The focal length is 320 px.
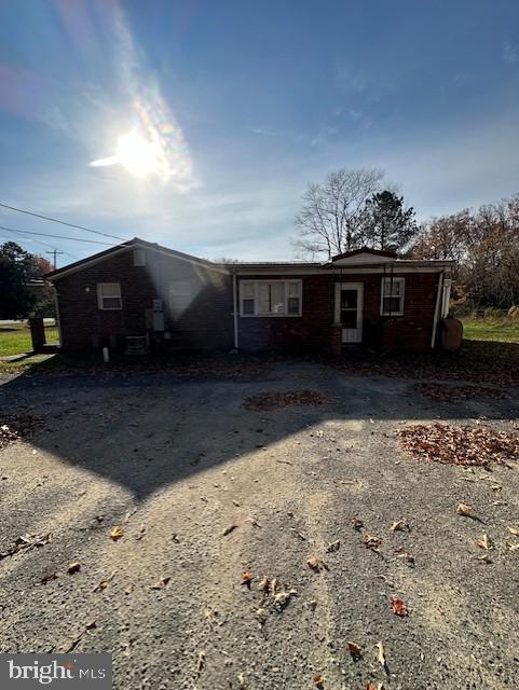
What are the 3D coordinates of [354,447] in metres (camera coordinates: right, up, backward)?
(1.30, -1.41, -4.42)

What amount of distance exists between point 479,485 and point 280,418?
2.90 metres

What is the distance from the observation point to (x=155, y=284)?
12352 mm

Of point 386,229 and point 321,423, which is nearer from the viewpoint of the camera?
point 321,423

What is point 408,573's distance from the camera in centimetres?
238

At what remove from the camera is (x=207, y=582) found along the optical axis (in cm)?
232

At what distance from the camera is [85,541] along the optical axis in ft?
9.02

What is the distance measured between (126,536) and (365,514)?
216cm

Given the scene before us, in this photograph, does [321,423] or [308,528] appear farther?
[321,423]

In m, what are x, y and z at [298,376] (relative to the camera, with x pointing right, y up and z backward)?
(1.02, -0.84, -8.48)

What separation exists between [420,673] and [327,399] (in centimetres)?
491

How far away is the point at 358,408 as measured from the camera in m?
6.07

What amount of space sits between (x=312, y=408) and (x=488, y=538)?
3506 millimetres

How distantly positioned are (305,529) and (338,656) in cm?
103

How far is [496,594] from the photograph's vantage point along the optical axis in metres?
2.20

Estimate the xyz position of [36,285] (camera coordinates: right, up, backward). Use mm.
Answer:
(-23252, 6234, -33625)

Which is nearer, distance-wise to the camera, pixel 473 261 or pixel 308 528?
pixel 308 528

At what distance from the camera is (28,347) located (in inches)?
547

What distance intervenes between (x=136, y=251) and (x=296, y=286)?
20.0 ft

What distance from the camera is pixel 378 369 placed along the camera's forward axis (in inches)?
363

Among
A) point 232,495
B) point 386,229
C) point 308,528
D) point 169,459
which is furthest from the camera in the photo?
point 386,229

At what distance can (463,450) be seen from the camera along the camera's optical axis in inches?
171

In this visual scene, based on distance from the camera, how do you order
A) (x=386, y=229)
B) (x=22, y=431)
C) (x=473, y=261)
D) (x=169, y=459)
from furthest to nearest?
(x=386, y=229) > (x=473, y=261) > (x=22, y=431) > (x=169, y=459)
